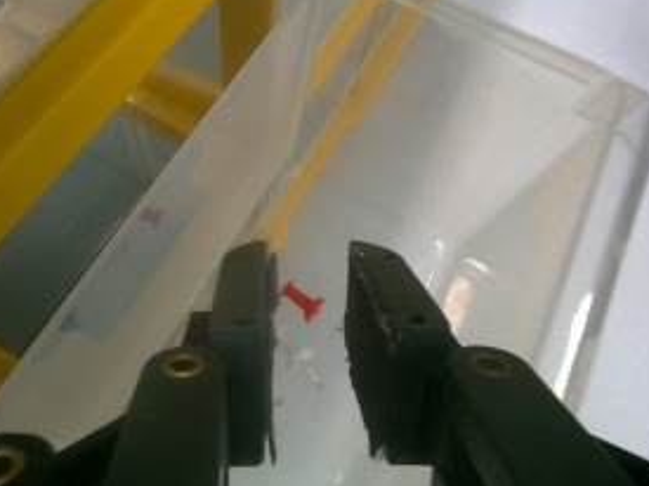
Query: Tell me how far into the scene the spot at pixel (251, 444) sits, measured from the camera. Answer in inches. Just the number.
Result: 3.1
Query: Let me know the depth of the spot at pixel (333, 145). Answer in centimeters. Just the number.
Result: 32.6
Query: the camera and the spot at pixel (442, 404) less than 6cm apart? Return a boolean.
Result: false
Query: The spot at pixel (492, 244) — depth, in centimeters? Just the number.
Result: 32.2
